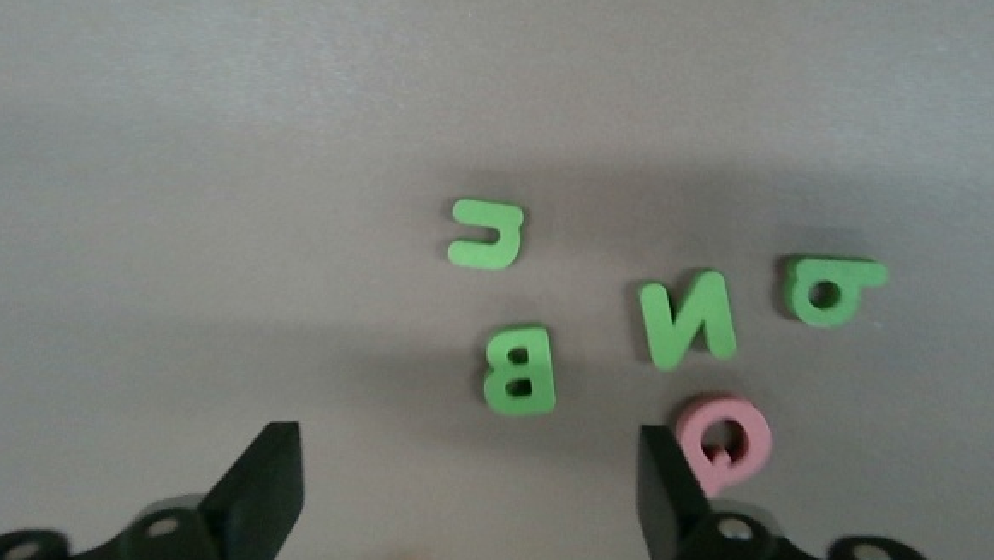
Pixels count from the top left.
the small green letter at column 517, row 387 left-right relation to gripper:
right
